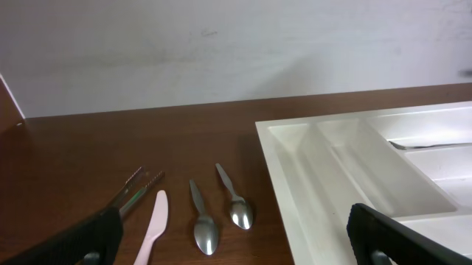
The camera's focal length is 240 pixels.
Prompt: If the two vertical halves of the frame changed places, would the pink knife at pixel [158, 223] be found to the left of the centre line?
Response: no

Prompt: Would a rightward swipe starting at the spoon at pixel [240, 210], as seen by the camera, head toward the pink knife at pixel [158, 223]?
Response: no

